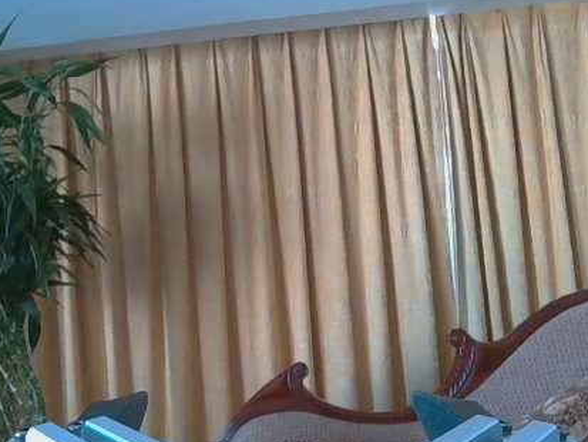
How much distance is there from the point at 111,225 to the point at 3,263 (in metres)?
0.818

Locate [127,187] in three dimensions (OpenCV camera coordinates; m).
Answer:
(-0.774, -0.154, 2.577)

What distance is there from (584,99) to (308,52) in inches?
49.45

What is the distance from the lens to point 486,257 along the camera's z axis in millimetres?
2523

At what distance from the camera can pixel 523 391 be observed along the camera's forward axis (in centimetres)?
184.1

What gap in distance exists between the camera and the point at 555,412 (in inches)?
65.30

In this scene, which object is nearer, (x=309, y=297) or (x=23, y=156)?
(x=23, y=156)

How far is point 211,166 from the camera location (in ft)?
8.509

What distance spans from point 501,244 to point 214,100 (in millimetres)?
1452

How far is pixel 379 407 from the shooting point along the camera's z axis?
7.885 feet

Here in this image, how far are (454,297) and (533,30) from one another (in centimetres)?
127.4

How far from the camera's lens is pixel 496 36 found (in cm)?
270.4

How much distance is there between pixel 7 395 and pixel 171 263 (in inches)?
37.39

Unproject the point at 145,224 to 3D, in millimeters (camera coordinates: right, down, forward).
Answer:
(-683, 18, 2552)

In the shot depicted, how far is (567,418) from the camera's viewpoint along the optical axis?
1.634m

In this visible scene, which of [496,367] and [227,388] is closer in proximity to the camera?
[496,367]

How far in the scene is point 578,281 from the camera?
2515 millimetres

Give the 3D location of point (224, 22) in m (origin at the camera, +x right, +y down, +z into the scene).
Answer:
(-0.293, -0.819, 2.389)

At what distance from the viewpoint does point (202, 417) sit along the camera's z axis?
2442 millimetres

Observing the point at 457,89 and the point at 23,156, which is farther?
the point at 457,89

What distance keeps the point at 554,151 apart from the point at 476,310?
79.7cm
